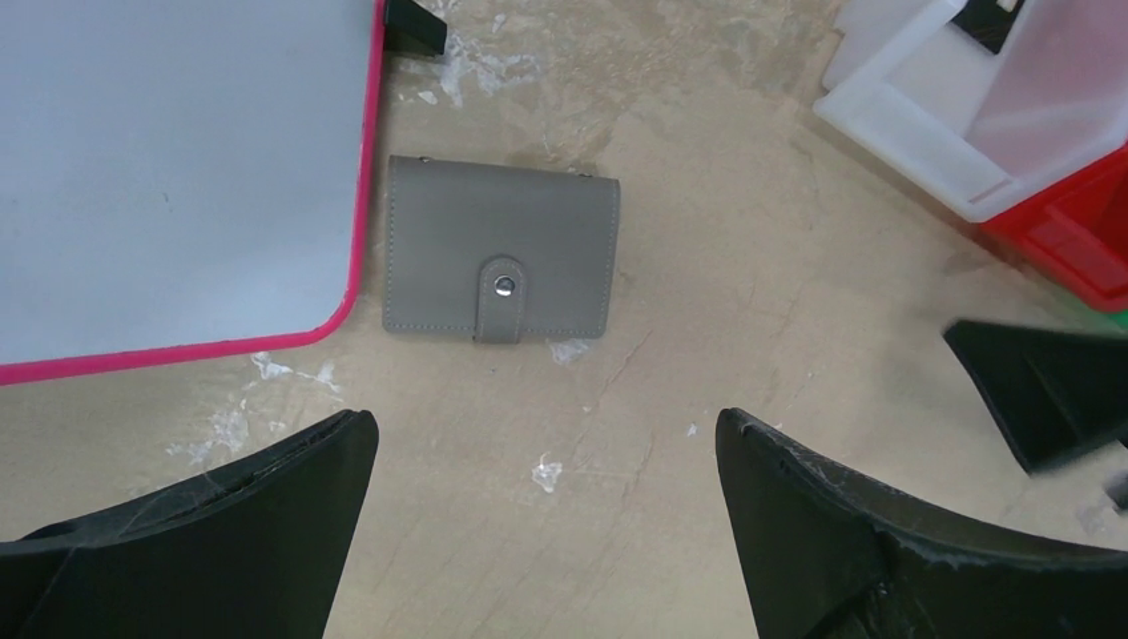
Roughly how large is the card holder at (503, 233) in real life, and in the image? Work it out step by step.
Actual span ≈ 10.2 cm
Opposite edges: (387, 243), (612, 267)
Span in the image = √((612 − 387)² + (267 − 243)²) = 226 px
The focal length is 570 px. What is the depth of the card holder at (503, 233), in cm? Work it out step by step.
Distance from the camera = focal length × actual span / span in the image = 570 × 10.2 / 226 = 25.7 cm
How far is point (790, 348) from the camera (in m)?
0.33
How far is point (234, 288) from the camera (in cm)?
19.8
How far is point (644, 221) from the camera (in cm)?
29.1
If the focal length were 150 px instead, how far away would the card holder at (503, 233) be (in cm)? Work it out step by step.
Distance from the camera = focal length × actual span / span in the image = 150 × 10.2 / 226 = 6.8 cm
